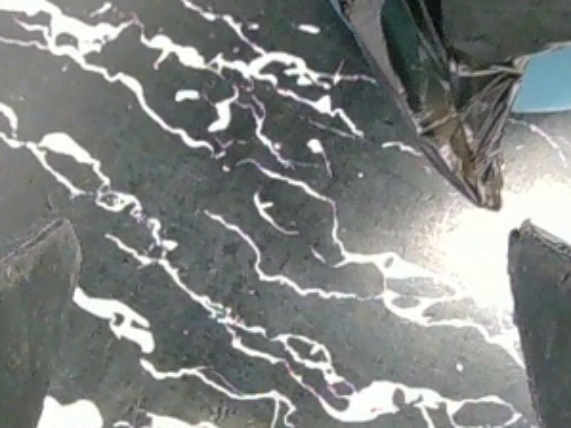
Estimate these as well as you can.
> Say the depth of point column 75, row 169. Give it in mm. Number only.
365
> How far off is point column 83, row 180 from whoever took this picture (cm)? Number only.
36.5
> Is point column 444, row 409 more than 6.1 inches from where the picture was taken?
Yes
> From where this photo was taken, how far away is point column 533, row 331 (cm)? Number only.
13.4
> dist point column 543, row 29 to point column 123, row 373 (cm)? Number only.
26.6
